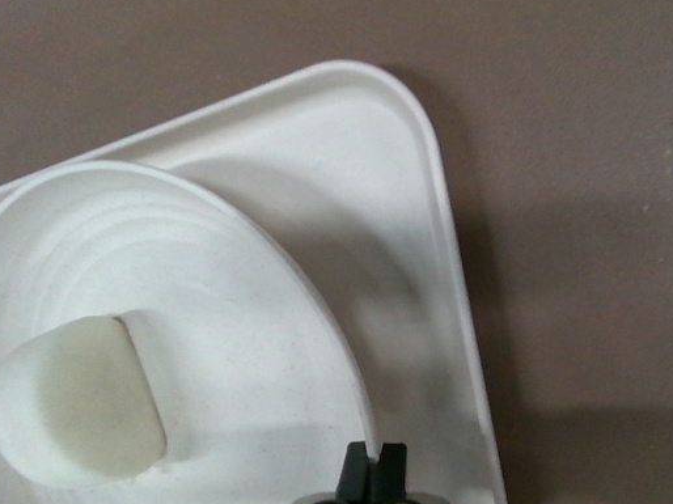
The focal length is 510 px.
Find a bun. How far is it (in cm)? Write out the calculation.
Location: (77, 402)
Endpoints: (41, 334), (97, 483)
Apparent span = √((97 − 41)² + (483 − 334)²) = 159 px
Real span ≈ 5.4 cm
Depth = focal length × real span ÷ apparent span = 510 × 5.4 ÷ 159 = 17.3 cm
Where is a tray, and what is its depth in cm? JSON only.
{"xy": [382, 168], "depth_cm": 16.5}
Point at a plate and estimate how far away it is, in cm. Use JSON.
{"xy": [237, 305], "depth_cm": 17.1}
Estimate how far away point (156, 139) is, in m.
0.187
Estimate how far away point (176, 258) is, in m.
0.171
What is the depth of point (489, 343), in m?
0.161
